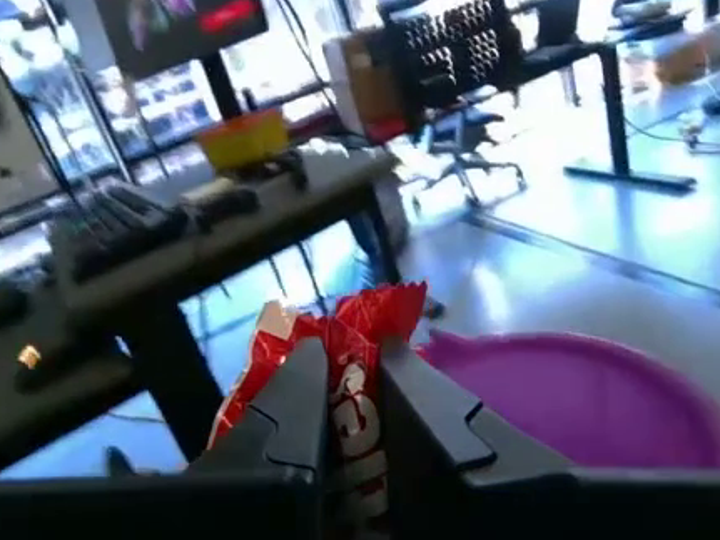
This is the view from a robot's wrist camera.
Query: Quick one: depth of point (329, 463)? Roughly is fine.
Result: 0.09 metres
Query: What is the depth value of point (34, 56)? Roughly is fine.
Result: 2.61 metres
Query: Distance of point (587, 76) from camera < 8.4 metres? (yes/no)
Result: Yes
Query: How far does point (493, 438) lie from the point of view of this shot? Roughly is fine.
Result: 0.07 metres
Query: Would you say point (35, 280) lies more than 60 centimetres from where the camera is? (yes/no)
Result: Yes
